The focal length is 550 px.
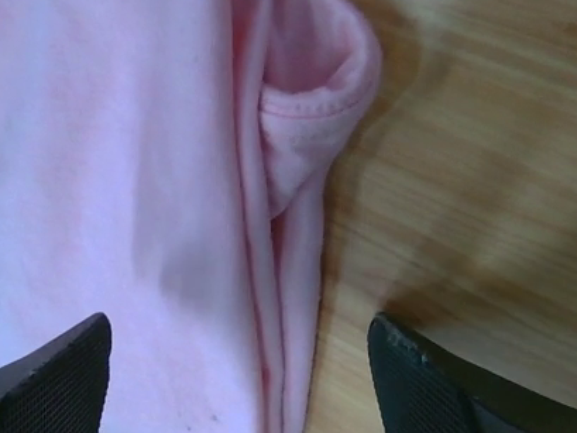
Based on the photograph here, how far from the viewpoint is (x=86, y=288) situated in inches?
6.77

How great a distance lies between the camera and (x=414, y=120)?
0.398 ft

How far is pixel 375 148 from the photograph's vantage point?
0.422ft

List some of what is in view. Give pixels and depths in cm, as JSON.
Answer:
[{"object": "pink shirt", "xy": [54, 129], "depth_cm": 14.8}]

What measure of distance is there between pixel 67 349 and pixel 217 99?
61 millimetres

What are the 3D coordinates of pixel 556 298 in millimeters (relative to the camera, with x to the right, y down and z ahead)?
(59, 18, 123)

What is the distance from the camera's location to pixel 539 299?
4.93 inches

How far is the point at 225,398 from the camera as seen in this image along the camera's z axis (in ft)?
0.539

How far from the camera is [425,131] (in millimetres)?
121

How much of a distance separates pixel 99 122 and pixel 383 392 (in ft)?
0.330

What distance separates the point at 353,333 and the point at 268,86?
0.076 metres

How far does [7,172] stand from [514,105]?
5.67 inches

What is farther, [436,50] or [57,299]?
[57,299]

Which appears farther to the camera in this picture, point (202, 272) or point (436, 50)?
point (202, 272)

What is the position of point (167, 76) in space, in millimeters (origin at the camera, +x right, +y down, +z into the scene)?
(-27, -30, 120)

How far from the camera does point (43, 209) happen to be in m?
0.165

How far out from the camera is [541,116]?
109 millimetres

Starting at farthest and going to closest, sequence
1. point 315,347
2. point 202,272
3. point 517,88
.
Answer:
point 315,347 > point 202,272 > point 517,88
